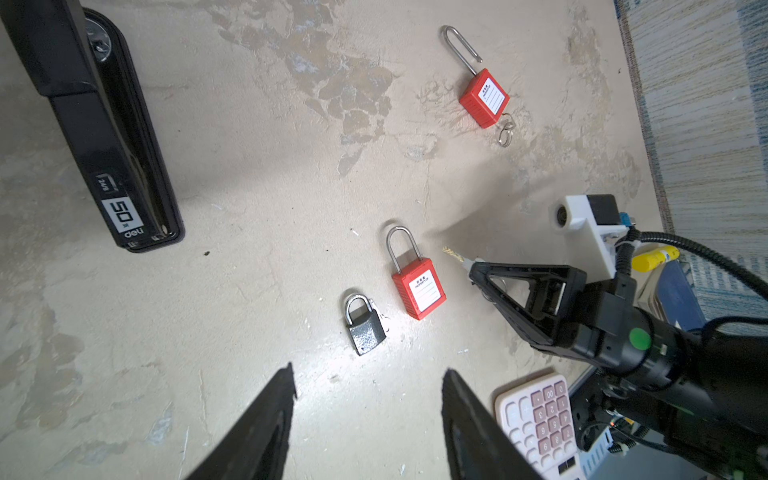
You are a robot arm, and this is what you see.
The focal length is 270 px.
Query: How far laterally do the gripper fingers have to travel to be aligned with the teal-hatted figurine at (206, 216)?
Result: not in the image
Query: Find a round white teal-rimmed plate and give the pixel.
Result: no round white teal-rimmed plate visible
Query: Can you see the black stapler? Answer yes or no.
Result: yes
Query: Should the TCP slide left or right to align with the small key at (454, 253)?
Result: right
